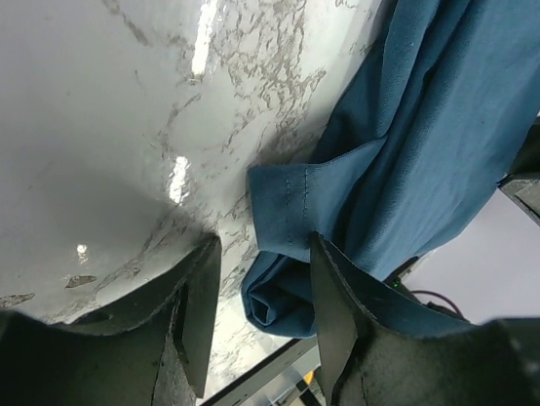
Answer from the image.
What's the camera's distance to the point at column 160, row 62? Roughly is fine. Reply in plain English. 0.08m, roughly.
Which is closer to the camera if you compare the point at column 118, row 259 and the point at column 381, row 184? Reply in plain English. The point at column 118, row 259 is nearer.
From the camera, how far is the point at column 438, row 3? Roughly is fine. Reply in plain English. Estimated at 0.11m.
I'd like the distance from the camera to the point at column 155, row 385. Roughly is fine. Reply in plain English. Looks like 0.07m.
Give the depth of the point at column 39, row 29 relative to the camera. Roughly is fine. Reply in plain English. 0.06m, roughly.
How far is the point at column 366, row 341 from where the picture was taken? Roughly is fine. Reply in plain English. I'd estimate 0.07m.
